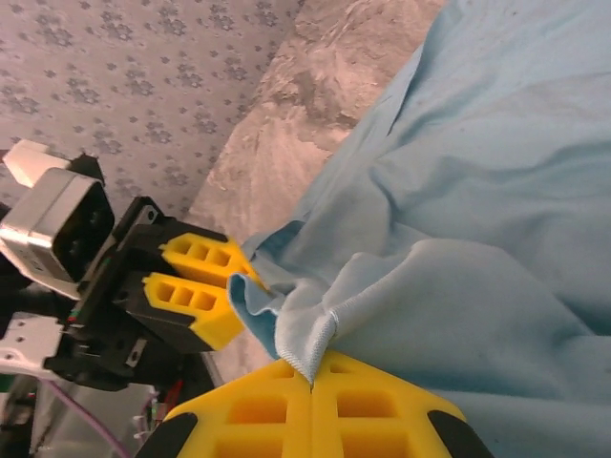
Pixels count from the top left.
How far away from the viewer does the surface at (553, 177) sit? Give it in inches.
9.2
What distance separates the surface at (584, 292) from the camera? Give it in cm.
19.6
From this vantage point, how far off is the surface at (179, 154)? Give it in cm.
70.0
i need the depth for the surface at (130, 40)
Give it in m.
0.597
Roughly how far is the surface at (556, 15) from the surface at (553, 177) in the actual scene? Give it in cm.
14.4
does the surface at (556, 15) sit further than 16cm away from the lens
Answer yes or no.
yes
